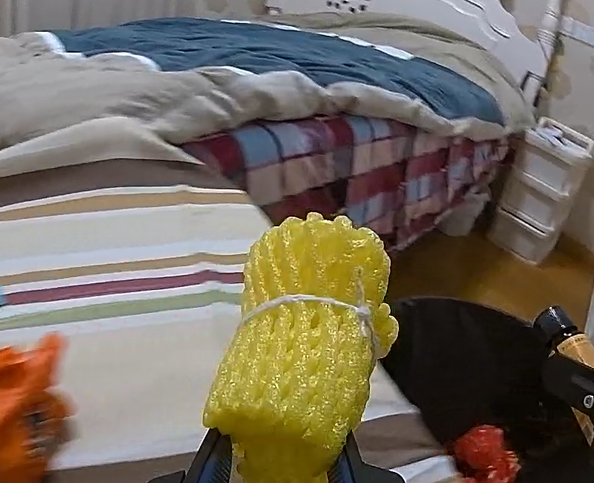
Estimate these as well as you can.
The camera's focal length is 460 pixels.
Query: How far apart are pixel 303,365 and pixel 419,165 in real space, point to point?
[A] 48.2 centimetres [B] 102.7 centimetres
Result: B
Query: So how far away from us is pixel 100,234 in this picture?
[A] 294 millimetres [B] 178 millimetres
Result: A
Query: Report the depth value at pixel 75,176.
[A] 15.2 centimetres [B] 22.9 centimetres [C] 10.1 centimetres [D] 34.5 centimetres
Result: D
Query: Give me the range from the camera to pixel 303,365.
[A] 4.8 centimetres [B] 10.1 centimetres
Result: B
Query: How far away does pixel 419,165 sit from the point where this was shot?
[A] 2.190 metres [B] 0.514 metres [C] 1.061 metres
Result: C
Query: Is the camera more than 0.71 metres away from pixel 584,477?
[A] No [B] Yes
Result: A
